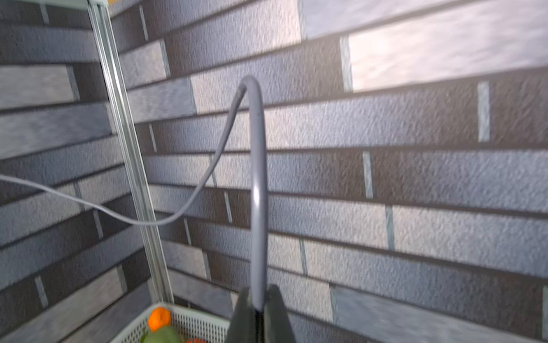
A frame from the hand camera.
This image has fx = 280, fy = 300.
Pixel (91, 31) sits 688mm from the camera.
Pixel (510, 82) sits 357mm from the camera.
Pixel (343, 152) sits 492mm from the camera.
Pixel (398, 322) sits 530mm from the camera.
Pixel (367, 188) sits 488mm from the camera.
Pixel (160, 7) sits 599mm from the camera.
